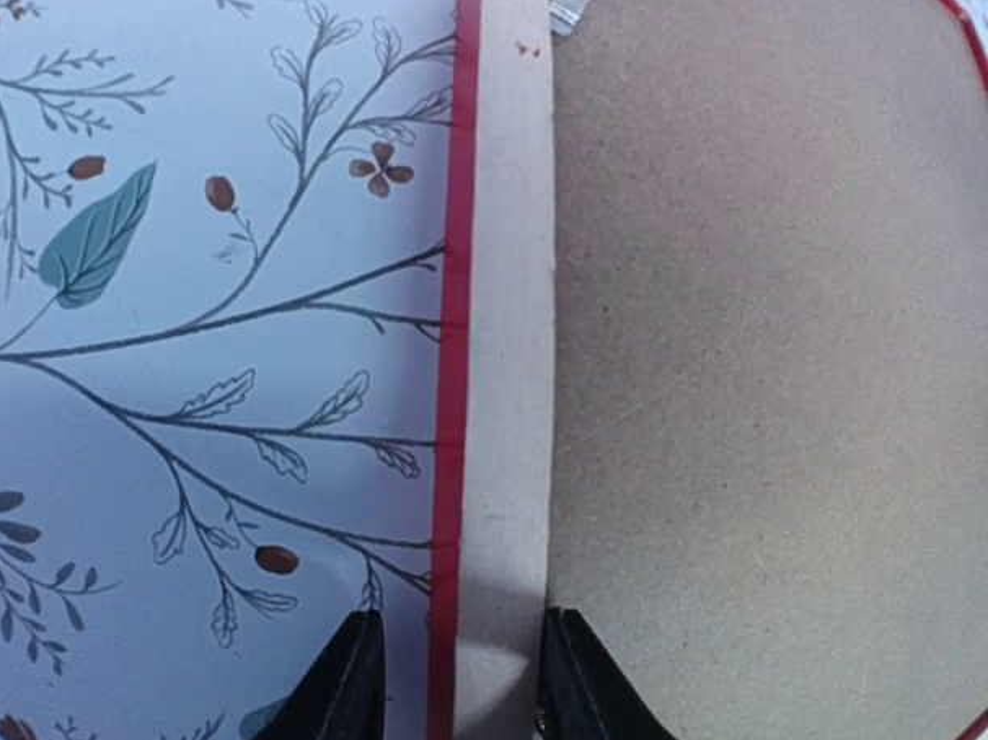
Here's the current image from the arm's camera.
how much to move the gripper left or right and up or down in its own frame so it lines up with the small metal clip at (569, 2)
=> right by 2.7 centimetres and up by 11.6 centimetres
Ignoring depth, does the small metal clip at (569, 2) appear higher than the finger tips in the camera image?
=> yep
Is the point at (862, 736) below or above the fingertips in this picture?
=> below
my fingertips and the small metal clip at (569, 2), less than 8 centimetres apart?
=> nope
